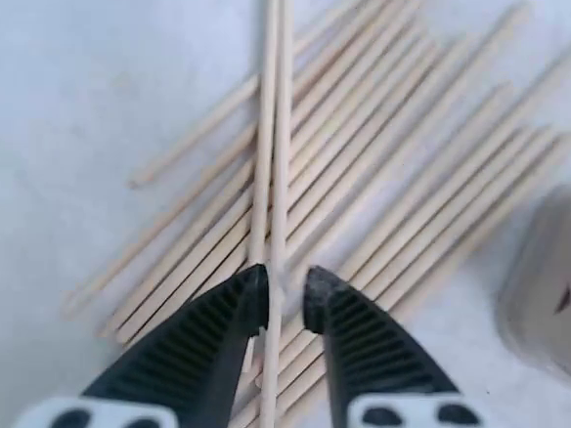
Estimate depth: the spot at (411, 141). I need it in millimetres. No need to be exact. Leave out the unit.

175

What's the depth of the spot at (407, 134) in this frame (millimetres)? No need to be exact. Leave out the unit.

178

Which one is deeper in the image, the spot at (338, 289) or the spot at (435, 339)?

spot at (435, 339)

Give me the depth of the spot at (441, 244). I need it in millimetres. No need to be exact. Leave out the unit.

173

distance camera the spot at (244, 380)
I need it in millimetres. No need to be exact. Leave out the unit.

170

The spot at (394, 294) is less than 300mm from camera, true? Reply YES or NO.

YES

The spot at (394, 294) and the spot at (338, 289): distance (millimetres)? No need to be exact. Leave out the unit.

61

